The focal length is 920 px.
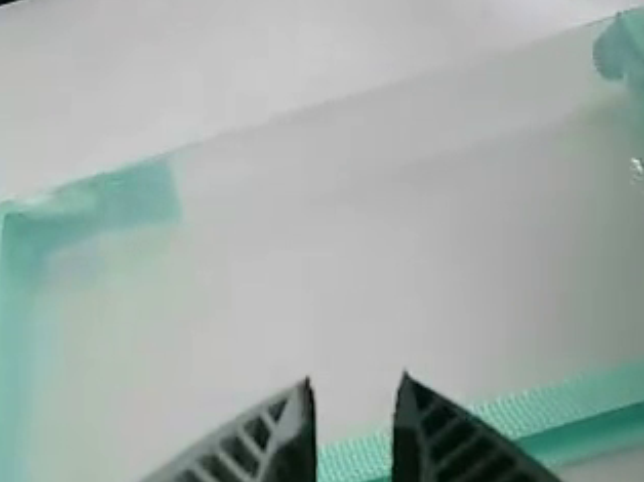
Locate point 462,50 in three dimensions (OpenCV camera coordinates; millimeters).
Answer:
(53, -72, 344)

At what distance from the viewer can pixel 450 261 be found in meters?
0.279

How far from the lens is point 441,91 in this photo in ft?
1.086

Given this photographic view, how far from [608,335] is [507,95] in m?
0.107

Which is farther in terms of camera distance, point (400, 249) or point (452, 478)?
point (400, 249)

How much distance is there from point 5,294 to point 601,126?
20.9 cm

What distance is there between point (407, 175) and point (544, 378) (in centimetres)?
9.0

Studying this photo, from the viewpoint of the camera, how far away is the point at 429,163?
30.9cm

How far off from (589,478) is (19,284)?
0.205 m

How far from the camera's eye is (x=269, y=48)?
37.4 cm

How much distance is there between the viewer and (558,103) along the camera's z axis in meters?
0.312

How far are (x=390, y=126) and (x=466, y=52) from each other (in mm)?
46

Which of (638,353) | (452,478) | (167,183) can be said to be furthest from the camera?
(167,183)

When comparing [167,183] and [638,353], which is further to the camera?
[167,183]

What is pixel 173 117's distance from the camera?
1.181 ft

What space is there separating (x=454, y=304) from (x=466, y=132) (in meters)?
0.073

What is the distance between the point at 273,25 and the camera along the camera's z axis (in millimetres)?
385

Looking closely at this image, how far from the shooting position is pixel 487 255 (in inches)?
10.88

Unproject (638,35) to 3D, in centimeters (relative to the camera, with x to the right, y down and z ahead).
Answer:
(11.3, -7.3, 32.4)

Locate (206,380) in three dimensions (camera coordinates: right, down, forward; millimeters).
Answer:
(-34, 41, 274)

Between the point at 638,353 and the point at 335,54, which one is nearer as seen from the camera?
the point at 638,353

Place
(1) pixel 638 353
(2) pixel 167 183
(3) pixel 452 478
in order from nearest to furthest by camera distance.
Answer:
(3) pixel 452 478 → (1) pixel 638 353 → (2) pixel 167 183

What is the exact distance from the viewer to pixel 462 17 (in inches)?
14.11
